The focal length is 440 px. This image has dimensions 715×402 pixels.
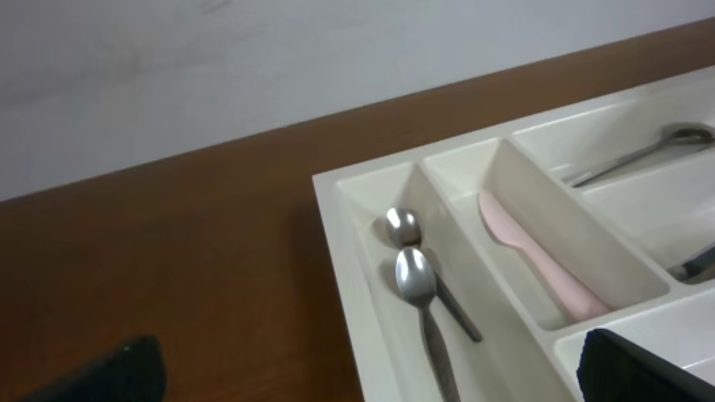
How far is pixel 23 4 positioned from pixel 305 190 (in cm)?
37.6

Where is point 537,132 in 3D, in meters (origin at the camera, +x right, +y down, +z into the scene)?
(0.162, -0.062, 0.389)

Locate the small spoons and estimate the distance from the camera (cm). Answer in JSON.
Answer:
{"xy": [422, 292], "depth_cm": 31.0}

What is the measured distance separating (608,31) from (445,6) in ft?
0.851

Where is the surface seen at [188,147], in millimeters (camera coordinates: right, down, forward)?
(-230, -73, 611)

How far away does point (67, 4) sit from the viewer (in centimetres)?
50.3

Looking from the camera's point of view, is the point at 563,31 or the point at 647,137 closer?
the point at 647,137

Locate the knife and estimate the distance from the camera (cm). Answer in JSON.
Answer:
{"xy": [537, 260], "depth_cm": 32.1}

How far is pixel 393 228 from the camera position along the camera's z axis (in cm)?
36.7

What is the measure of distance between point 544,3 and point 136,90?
549 mm

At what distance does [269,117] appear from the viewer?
0.608m

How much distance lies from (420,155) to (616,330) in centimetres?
21.3

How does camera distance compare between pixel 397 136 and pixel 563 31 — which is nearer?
pixel 397 136

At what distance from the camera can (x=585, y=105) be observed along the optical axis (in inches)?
15.77

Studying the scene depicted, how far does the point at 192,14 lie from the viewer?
52.7 cm

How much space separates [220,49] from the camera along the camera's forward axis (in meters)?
0.553

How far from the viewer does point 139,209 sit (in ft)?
1.669

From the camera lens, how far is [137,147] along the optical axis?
0.599 metres

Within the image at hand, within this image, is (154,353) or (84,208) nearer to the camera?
(154,353)
